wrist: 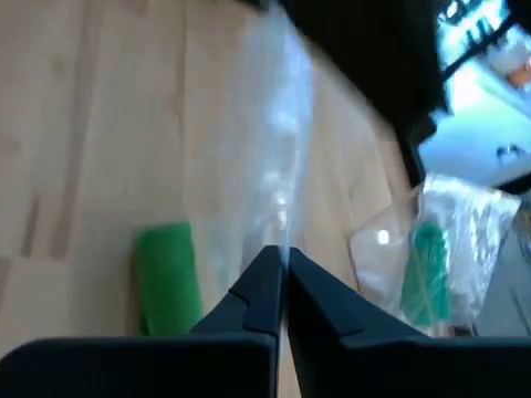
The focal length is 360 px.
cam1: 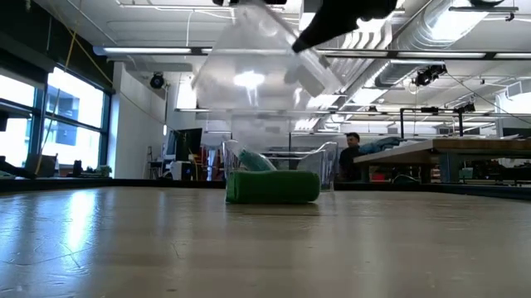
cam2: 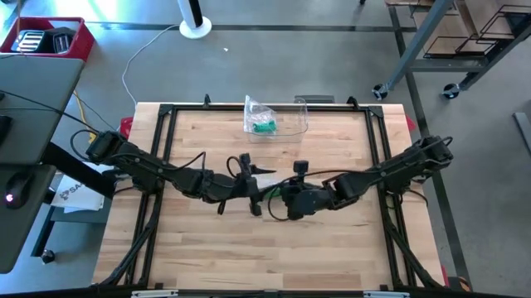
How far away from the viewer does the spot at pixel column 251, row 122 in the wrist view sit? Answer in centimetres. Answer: 41.1
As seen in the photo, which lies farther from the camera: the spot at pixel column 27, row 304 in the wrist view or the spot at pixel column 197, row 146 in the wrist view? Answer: spot at pixel column 197, row 146 in the wrist view
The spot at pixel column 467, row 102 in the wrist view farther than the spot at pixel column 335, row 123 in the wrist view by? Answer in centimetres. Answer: 277.9
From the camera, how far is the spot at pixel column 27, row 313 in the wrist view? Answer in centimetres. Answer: 21.7
